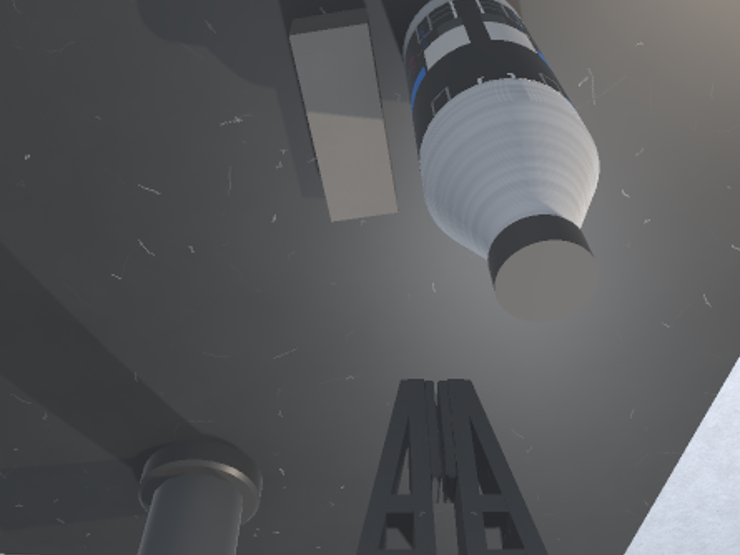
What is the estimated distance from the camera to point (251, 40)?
34.5 cm

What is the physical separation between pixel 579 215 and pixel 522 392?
0.305 meters

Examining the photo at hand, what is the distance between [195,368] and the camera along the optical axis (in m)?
0.485

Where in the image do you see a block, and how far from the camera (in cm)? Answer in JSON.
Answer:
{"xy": [345, 112], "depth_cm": 34.4}

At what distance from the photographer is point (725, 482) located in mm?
2126

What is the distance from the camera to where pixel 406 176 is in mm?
395

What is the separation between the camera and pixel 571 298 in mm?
206

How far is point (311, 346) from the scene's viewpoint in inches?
18.66

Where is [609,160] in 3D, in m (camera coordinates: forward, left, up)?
(0.390, -0.134, 0.066)

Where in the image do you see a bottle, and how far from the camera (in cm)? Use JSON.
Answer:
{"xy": [503, 152], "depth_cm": 22.0}

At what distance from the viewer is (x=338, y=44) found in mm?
323

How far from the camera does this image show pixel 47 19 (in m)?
0.337

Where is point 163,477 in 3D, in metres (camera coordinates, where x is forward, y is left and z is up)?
(0.524, 0.149, -0.144)
